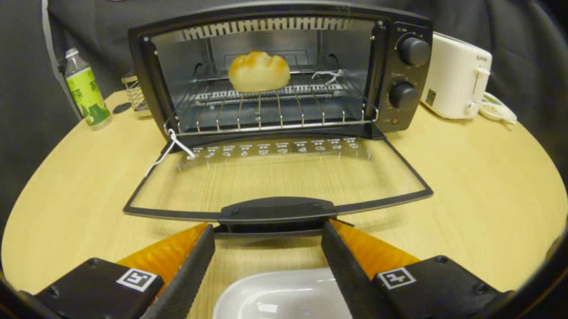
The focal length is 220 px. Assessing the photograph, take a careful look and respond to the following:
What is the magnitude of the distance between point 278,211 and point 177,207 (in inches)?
4.83

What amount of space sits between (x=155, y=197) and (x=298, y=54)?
0.368m

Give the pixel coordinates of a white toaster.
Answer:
[456, 76]

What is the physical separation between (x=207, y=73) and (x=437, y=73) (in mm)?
408

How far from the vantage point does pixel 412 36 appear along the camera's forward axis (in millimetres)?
167

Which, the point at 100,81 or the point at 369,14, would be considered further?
the point at 100,81

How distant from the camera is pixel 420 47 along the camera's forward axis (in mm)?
168

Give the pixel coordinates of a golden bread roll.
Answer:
[259,71]

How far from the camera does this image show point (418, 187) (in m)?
0.219

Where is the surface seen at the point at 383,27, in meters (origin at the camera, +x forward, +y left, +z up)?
(0.166, -0.103, 0.147)

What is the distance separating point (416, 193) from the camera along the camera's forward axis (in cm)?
17.0

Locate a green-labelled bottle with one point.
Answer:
[85,90]

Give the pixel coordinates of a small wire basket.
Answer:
[136,91]

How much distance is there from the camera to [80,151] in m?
0.295

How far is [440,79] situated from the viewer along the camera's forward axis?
0.918ft

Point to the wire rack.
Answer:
[269,109]

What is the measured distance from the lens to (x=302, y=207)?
161mm

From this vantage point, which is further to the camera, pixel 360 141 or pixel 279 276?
pixel 360 141

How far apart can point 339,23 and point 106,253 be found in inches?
13.91

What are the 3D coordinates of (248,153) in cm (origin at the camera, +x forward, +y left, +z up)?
(28.2, 4.5, 0.9)

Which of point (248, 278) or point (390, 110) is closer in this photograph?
point (248, 278)

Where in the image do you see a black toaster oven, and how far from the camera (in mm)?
(398, 39), 172 mm

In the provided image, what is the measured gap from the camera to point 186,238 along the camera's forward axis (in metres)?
0.119
